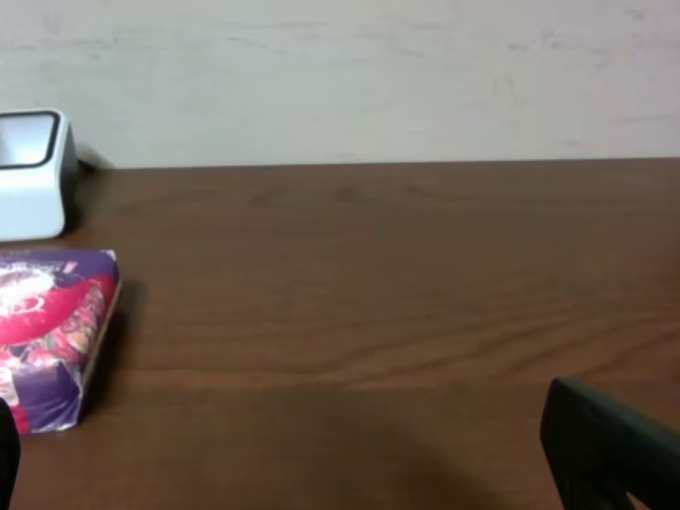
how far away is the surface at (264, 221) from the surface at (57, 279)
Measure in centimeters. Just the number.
22.5
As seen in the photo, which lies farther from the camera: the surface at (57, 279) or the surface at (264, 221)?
surface at (264, 221)
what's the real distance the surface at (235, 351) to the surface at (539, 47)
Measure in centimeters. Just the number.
46.7
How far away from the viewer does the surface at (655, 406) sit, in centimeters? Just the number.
33.3
